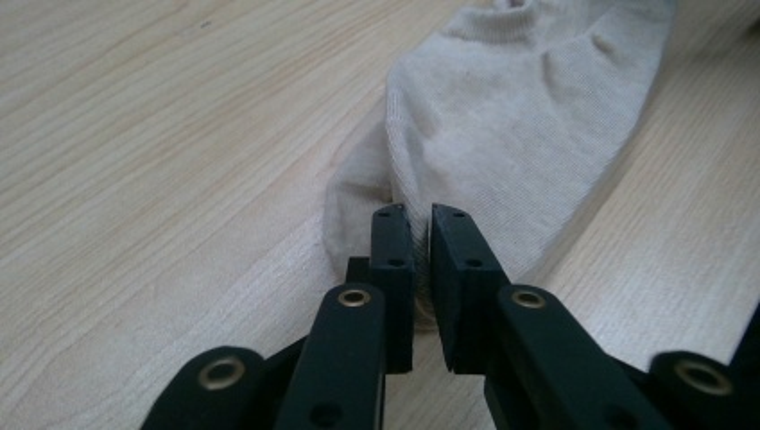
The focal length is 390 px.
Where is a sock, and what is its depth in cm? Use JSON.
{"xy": [515, 94], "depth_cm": 16.6}
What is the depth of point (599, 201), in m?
0.14
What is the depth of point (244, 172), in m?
0.15
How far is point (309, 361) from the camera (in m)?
0.06
